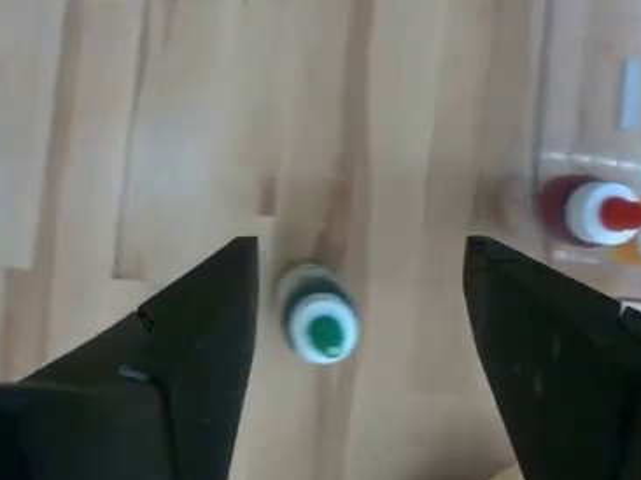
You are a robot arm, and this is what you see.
Suppose the picture is rotated 360 degrees. Which side of the gripper would the red cap @ <624, 216> then be on, right or left? right
Suppose the green bottle @ <319, 314> leans over sideways onto the red cap @ <624, 216>. Which side of the green bottle @ <319, 314> should be propped, left or right, camera's view? right
